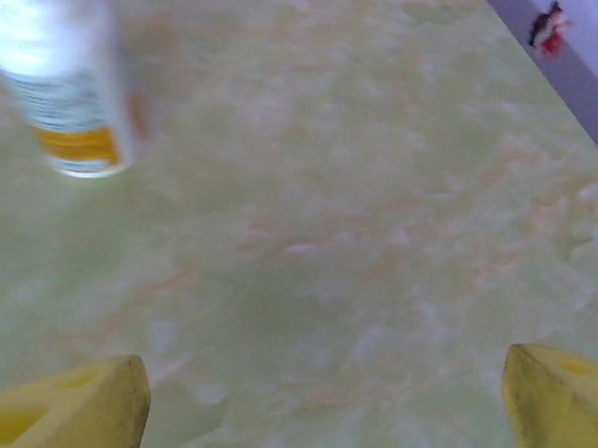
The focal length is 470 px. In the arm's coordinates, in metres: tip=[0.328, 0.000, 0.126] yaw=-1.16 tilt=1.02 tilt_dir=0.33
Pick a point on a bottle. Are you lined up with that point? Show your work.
Bottle: at (40, 22)
Going straight down, the gripper lands at: (288, 435)
Error right in the image ≈ -0.096 m
Error up in the image ≈ 0.118 m
Image right, in the arm's axes = (cos(yaw), sin(yaw)) = (cos(-1.16), sin(-1.16)) = (0.399, -0.917)
Image up, in the arm's axes = (-sin(yaw), cos(yaw)) = (0.917, 0.399)
Move = error right × image right + error up × image up = -0.096 × (0.399, -0.917) + 0.118 × (0.917, 0.399) = (0.070, 0.135) m
New position = tip + move = (0.328, 0.000) + (0.070, 0.135) = (0.398, 0.135) m
Distance to move = √(0.070² + 0.135²) = 0.152 m
Lined up (within 0.02 m)? 0.152 ≥ 0.02, so no
